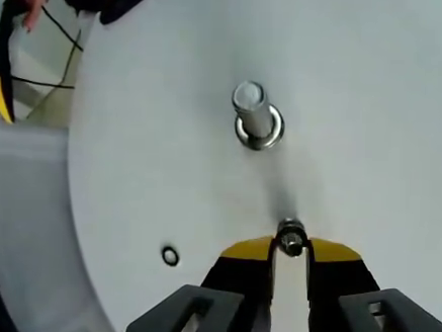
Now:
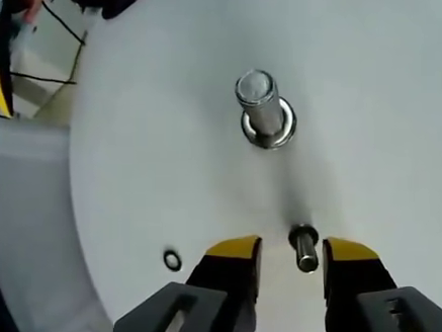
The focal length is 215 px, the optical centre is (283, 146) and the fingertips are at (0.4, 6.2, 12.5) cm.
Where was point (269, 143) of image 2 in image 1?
[260, 145]
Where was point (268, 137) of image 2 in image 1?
[259, 139]
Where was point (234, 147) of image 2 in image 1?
[226, 149]
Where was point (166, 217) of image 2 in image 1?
[163, 215]
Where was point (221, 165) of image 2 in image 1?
[214, 166]
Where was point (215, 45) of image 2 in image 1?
[210, 53]
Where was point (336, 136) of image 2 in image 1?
[322, 138]
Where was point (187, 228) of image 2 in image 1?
[182, 226]
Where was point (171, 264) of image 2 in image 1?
[169, 259]
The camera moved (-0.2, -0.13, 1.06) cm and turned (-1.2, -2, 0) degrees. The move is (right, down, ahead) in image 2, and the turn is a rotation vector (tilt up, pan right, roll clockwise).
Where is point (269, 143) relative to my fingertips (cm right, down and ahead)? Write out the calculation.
Same point in image 1: (260, 145)
Lens distortion: small
Corrected for the turn = (260, 145) rotated by (1.2, 2, 0) degrees = (268, 141)
Parallax in y = 141 - 143 = -2 px, too small to triangulate
Estimated depth: about 13.9 cm
Right of the camera = (x - centre x) * depth / focal length = (269 - 283) * 13.9 / 215 = -0.9 cm
Down from the camera = (y - centre y) * depth / focal length = (143 - 146) * 13.9 / 215 = -0.2 cm
Offset = (right, down, depth) - fingertips = (-0.9, -0.2, 13.9) - (0.4, 6.2, 12.5) = (-1.3, -6.4, 1.4) cm
Would the fingertips close on that exact spot? no
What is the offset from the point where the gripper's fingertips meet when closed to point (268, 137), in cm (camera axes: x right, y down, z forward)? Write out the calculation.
Same point in image 1: (259, 139)
Lens distortion: small
Corrected for the turn = (259, 139) rotated by (1.2, 2, 0) degrees = (267, 135)
Parallax in y = 135 - 137 = -2 px, too small to triangulate
Estimated depth: about 13.7 cm
Right of the camera = (x - centre x) * depth / focal length = (268 - 283) * 13.7 / 215 = -1.0 cm
Down from the camera = (y - centre y) * depth / focal length = (137 - 146) * 13.7 / 215 = -0.6 cm
Offset = (right, down, depth) - fingertips = (-1.0, -0.6, 13.7) - (0.4, 6.2, 12.5) = (-1.4, -6.8, 1.2) cm
Would the fingertips close on that exact spot? no
